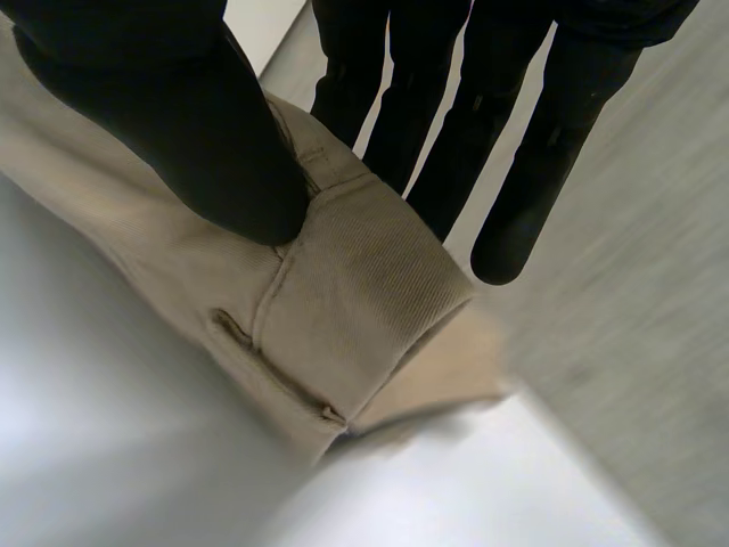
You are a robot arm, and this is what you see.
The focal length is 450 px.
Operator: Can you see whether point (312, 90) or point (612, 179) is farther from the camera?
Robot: point (312, 90)
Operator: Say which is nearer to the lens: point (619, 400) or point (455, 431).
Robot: point (455, 431)
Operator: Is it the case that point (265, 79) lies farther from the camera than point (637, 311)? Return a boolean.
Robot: true
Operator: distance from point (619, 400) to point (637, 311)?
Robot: 11.3 centimetres
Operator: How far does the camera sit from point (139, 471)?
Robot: 19.4 centimetres
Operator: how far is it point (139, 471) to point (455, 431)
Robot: 27.0 centimetres
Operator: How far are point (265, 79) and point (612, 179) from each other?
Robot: 67.0 centimetres
